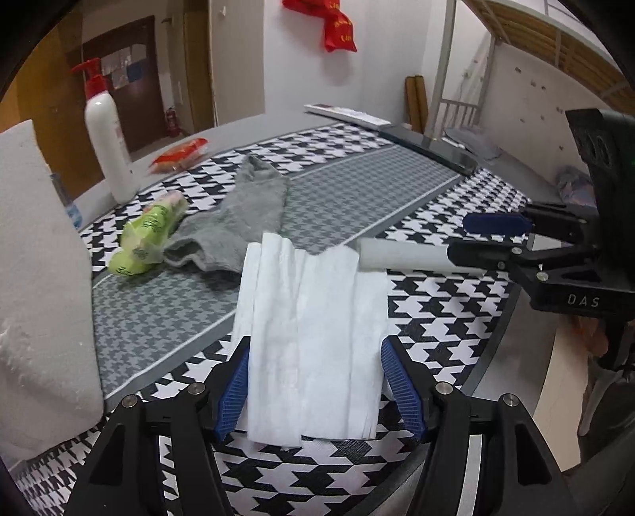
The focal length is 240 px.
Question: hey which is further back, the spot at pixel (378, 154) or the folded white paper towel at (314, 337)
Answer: the spot at pixel (378, 154)

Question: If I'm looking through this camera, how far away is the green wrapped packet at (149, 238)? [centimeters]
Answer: approximately 14.2 cm

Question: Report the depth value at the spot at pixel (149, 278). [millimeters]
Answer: approximately 155 mm

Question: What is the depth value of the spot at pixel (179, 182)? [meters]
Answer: approximately 0.243 m

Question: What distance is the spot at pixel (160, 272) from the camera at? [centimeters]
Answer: approximately 15.9 cm

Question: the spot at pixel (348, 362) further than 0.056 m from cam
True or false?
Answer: true

